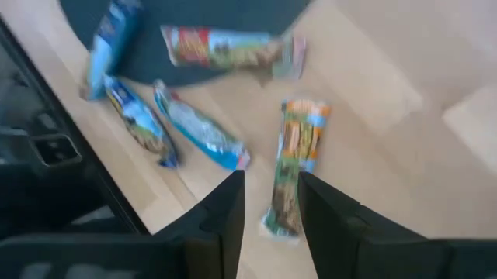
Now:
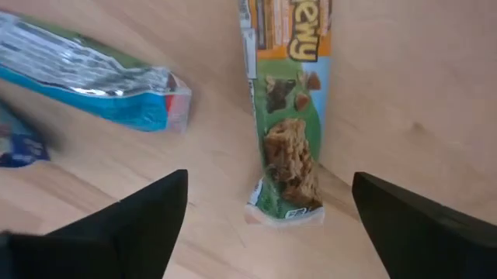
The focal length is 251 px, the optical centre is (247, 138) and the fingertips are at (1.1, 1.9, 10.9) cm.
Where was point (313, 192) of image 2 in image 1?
[293, 224]
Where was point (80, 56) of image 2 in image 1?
[210, 130]
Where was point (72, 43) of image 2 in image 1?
[210, 125]
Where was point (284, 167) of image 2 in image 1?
[281, 204]
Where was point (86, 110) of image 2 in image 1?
[205, 153]
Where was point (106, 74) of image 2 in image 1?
[218, 140]
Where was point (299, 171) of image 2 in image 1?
[288, 209]
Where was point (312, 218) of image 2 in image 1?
[290, 241]
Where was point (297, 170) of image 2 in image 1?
[287, 208]
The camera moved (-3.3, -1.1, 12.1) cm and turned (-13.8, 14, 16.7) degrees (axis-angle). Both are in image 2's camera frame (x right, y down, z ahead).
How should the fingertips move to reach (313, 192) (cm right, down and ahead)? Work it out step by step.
In image 1: (293, 224)
Lens distortion: small
With the camera's turn undone = (293, 224) rotated by (13.8, -14, -16.7) degrees = (244, 153)
Parallax in x = 244 - 313 = -69 px
Pixels from centre = 244 - 247 = -3 px
Depth = (focal length · move right - pixels from centre · move ahead) / parallax = (251 · (-3.3) - (-3) · 12.1) / (-69) = (-828.3 - (-36.3)) / (-69) = -792 / (-69) = 11.5 cm
Right of the camera = (x - centre x) · depth / focal length = (313 - 247) · 11.5 / 251 = 3.0 cm
Down from the camera = (y - centre y) · depth / focal length = (192 - 138) · 11.5 / 251 = 2.5 cm
From the fingertips = (right, down, depth) - fingertips = (3.0, 2.5, 11.5) - (1.1, 1.9, 10.9) = (1.9, 0.6, 0.6) cm
Between the fingers? yes
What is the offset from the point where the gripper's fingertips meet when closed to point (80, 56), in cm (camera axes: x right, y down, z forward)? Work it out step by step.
In image 1: (210, 130)
Lens distortion: small
With the camera's turn undone = (210, 130) rotated by (13.8, -14, -16.7) degrees = (132, 88)
Parallax in x = 132 - 80 = 52 px
Pixels from centre = 132 - 247 = -115 px
Depth = (focal length · move right - pixels from centre · move ahead) / parallax = (251 · (-3.3) - (-115) · 12.1) / 52 = (-828.3 - (-1391.5)) / 52 = 563.2 / 52 = 10.8 cm
Right of the camera = (x - centre x) · depth / focal length = (80 - 247) · 10.8 / 251 = -7.2 cm
Down from the camera = (y - centre y) · depth / focal length = (56 - 138) · 10.8 / 251 = -3.5 cm
From the fingertips = (right, down, depth) - fingertips = (-7.2, -3.5, 10.8) - (1.1, 1.9, 10.9) = (-8.3, -5.4, -0.1) cm
Between the fingers? no
